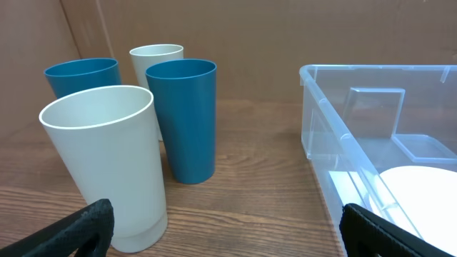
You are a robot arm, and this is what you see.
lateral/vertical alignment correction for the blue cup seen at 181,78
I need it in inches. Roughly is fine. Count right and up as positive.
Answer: [-2, 0]
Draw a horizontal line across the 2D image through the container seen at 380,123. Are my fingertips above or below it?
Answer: below
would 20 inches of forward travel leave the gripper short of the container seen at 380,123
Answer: no
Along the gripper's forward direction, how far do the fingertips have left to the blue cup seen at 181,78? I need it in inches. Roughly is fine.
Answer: 7
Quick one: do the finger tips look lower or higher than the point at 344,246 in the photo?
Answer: higher
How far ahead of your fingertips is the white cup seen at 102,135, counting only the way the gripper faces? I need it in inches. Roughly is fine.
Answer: 3
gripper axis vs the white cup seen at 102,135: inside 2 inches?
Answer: no
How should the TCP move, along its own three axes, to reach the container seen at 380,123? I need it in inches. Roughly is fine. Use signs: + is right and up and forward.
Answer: [11, -4, 12]
